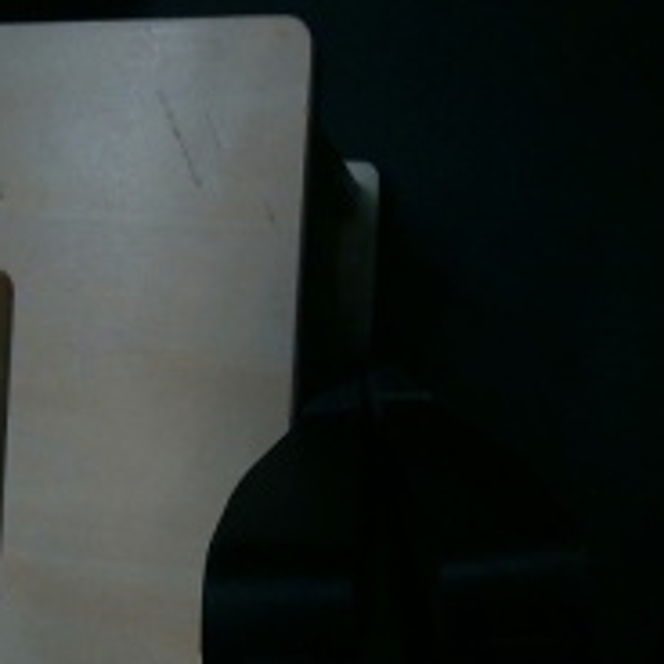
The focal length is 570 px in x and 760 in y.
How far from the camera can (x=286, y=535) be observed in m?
0.08

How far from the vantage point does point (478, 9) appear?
19.5 cm

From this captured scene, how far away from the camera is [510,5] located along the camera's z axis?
0.631 feet

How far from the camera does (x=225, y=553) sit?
0.241 ft

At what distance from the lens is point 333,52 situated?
208 mm

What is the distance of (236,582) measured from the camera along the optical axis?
71 millimetres

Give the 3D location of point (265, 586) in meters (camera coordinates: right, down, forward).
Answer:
(-0.008, 0.024, 0.071)

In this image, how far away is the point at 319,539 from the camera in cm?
7.6

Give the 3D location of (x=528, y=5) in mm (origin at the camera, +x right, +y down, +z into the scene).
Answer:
(67, -83, 191)

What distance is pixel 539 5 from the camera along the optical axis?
190 mm

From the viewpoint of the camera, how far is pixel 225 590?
0.07 metres

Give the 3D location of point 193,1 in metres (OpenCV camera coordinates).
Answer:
(-0.056, -0.099, 0.224)
